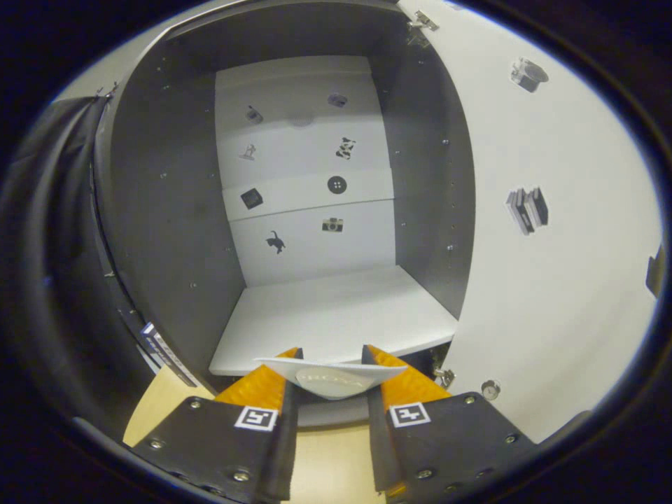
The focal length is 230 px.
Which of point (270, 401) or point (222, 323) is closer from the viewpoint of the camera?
point (270, 401)

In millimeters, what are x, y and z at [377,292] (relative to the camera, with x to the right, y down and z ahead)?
(75, 82, 399)

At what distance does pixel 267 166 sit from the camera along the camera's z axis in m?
0.41

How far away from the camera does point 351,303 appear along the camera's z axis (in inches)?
14.68

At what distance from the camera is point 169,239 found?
216 mm

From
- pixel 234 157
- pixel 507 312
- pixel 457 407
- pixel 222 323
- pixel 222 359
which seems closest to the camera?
pixel 457 407

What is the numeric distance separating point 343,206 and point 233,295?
29.5 cm

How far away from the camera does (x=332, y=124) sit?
0.41 m

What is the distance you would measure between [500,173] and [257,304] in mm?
415

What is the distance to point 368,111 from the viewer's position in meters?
0.41

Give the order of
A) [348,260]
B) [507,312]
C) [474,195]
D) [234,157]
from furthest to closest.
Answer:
[348,260] > [234,157] > [474,195] > [507,312]

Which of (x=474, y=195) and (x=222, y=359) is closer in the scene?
(x=474, y=195)

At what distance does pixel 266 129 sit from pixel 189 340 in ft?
1.45

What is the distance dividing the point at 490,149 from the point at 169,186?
1.154 feet

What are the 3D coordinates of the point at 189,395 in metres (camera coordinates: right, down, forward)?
(-0.425, 0.468, 0.431)

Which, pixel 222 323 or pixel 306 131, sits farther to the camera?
pixel 306 131

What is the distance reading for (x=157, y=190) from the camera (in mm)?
195

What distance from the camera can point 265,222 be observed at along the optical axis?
447 mm

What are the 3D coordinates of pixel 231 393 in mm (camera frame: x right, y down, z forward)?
(-48, 74, 78)

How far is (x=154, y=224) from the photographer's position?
0.19 metres

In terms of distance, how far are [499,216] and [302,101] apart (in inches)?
17.58

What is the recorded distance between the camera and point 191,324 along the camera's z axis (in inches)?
8.89

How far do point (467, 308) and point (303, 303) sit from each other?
0.26 metres
